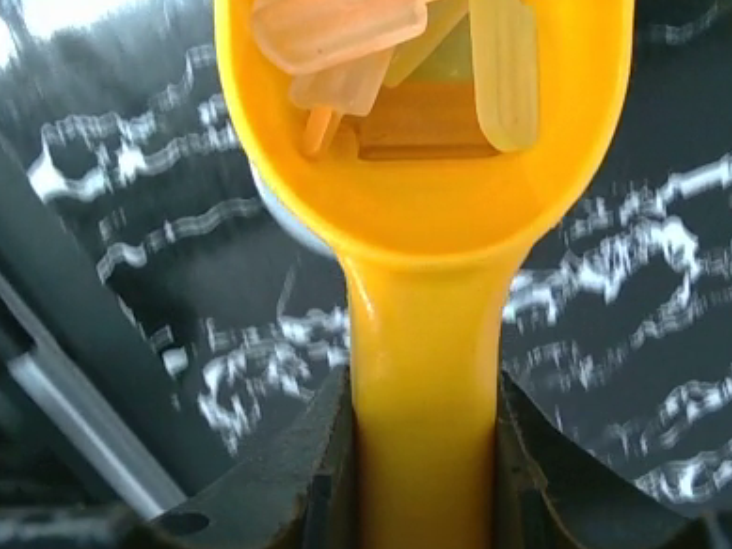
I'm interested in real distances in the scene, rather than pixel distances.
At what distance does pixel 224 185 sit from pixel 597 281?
15.2 centimetres

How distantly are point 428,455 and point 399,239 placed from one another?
0.108ft

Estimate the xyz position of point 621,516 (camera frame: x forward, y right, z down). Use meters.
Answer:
(0.072, 0.026, 0.025)

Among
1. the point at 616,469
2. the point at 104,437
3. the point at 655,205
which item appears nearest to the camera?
the point at 655,205

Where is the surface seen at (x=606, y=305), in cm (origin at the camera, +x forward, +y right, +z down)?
(30.3, 10.2, 1.3)

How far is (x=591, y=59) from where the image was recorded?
0.10m

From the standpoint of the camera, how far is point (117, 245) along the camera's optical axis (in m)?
0.28

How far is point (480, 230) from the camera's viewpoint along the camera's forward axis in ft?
0.33

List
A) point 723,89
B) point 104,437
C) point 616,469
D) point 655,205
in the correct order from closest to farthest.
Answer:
point 723,89, point 655,205, point 104,437, point 616,469

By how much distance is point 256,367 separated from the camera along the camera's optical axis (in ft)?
1.01

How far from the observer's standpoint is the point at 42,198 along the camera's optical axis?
265 mm

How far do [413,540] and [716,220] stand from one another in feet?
0.75

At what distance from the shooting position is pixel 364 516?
11.3cm

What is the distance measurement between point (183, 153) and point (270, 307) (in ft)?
0.23

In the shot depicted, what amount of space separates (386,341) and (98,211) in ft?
0.63

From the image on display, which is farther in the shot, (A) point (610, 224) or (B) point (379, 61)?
(A) point (610, 224)

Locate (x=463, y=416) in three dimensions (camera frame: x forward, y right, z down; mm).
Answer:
(107, 14, 21)

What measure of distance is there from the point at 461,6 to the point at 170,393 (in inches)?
9.42

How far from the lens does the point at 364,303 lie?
10.5 cm

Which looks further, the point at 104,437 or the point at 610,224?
the point at 104,437

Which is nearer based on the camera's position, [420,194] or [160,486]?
[420,194]

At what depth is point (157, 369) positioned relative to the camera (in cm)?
30.4

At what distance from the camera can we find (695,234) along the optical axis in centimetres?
28.9
